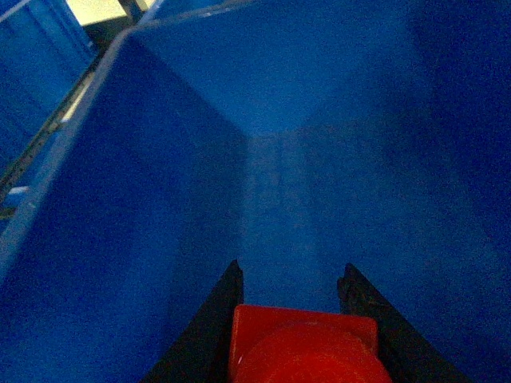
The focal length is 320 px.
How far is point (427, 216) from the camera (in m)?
0.317
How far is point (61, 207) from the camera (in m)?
0.211
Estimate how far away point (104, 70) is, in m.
0.291
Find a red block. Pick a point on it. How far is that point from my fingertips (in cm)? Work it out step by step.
Where the fingertips would meet: at (290, 270), depth: about 10.1 cm
Red block: at (303, 344), depth: about 6.5 cm
Ahead = object depth - fingertip depth = 6.5 - 10.1 = -3.6 cm
Right of the fingertips: about 0.0 cm
Down from the fingertips: about 0.7 cm
Total distance = sqrt(ahead^2 + right^2 + down^2) = sqrt((-3.6)^2 + 0.0^2 + 0.7^2) = 3.7 cm
